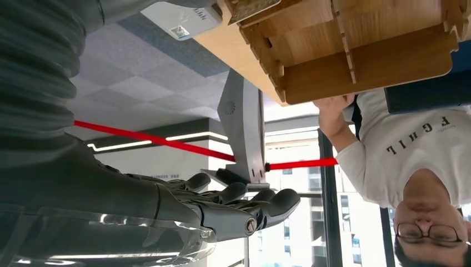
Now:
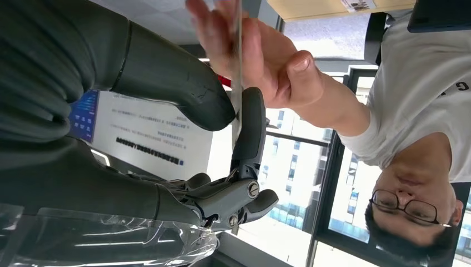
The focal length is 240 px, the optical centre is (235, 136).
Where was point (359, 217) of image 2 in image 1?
[366, 265]
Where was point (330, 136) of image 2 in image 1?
[319, 185]
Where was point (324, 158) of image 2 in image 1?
[317, 208]
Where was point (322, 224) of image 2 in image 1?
out of view
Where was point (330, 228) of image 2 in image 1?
out of view
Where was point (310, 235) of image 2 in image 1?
out of view
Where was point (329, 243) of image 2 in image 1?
out of view
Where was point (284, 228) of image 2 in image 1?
out of view
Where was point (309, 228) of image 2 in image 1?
out of view
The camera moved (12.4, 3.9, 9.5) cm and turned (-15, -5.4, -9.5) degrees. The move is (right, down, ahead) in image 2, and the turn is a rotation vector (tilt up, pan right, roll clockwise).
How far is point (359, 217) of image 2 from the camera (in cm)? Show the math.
Same point in image 1: (366, 265)
Lens distortion: small
With the camera's turn undone = (366, 265) rotated by (15, 5.4, 9.5) degrees = (363, 217)
Shift in x = 363 - 359 = 4 px, too small to triangulate
Depth: about 343.5 cm
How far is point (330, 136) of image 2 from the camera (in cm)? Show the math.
Same point in image 1: (319, 185)
Lens distortion: small
With the camera's turn undone = (319, 185) rotated by (15, 5.4, 9.5) degrees = (338, 138)
Shift in x = 338 - 330 = 8 px, too small to triangulate
Depth: about 368.2 cm
